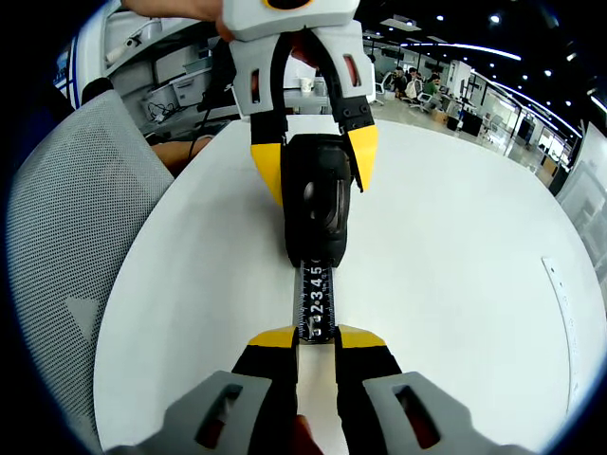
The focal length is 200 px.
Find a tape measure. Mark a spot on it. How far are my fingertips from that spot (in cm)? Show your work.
Where the fingertips would meet: at (317, 324), depth ≈ 12.5 cm
Tape measure: at (317, 312), depth ≈ 11.9 cm
Ahead = object depth − fingertip depth = 11.9 − 12.5 = -0.6 cm
Right of the fingertips ≈ 0.0 cm
Down from the fingertips ≈ -1.2 cm
Distance = √(ahead² + right² + down²) = √((-0.6)² + 0.0² + (-1.2)²) = 1.3 cm
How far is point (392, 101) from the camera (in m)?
3.911
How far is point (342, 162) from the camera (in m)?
0.120
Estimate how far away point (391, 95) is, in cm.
398.5
